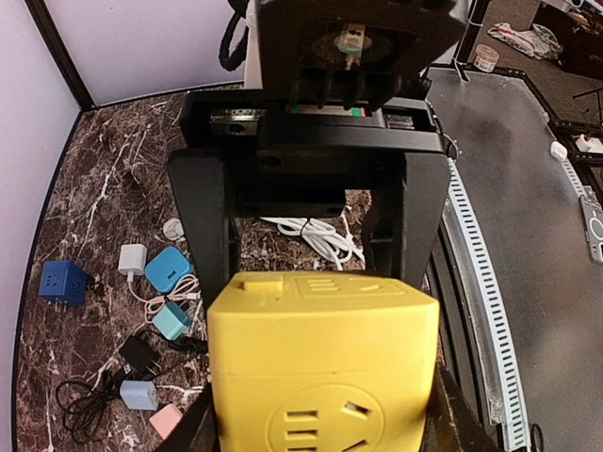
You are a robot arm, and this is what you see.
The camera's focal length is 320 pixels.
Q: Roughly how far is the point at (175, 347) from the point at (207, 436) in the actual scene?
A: In the real scene, the point at (175, 347) and the point at (207, 436) are separated by 394 millimeters, point to point.
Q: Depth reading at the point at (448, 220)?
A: The photo places the point at (448, 220) at a depth of 511 millimeters.
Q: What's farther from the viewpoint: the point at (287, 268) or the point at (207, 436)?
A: Between the point at (287, 268) and the point at (207, 436), the one lying at greater depth is the point at (287, 268).
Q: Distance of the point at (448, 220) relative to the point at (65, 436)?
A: From the point at (65, 436) to the point at (448, 220) it is 725 millimeters.
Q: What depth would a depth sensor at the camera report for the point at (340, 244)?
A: The distance from the camera to the point at (340, 244) is 485 millimeters.
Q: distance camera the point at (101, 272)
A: From where the picture was taken, the point at (101, 272) is about 474 millimeters away.
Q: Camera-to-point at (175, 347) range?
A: The distance from the camera to the point at (175, 347) is 418 millimeters.
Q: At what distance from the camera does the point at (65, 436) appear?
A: As far as I can tell, the point at (65, 436) is 340 millimeters from the camera.
